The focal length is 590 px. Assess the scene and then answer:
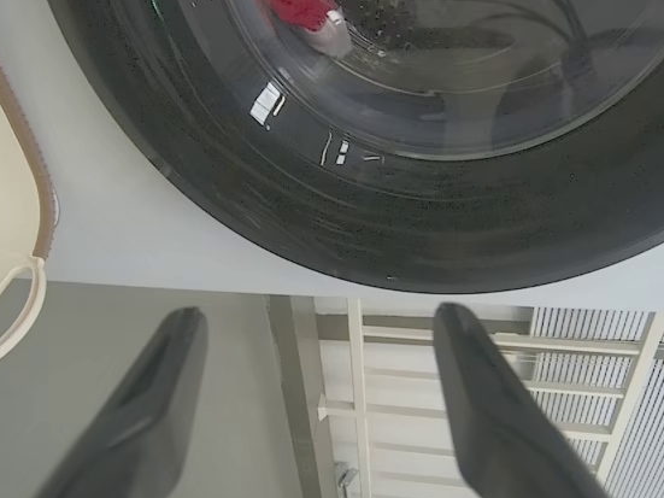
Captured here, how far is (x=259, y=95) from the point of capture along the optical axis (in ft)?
1.361

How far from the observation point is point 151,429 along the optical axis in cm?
7.5

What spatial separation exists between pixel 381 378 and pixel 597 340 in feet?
2.185

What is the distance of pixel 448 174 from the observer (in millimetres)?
413

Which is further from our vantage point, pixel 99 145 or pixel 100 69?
pixel 99 145

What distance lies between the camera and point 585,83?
1.289 feet

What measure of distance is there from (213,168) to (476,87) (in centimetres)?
19.9

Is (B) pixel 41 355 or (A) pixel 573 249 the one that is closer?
(A) pixel 573 249

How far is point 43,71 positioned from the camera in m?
0.442

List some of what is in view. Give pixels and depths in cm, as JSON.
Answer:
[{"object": "door", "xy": [124, 82], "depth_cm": 38.7}]

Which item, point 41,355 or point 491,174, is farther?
point 41,355

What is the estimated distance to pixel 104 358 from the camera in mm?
862

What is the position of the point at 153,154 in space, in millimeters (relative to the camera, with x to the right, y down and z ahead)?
(-126, -66, 416)

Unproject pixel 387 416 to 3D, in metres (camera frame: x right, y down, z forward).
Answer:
(0.192, 0.577, 1.984)

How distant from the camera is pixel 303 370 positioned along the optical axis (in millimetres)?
1794

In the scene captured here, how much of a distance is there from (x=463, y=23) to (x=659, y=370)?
5.589ft

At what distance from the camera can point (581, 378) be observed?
174.7 cm

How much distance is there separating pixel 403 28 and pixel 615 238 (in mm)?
218
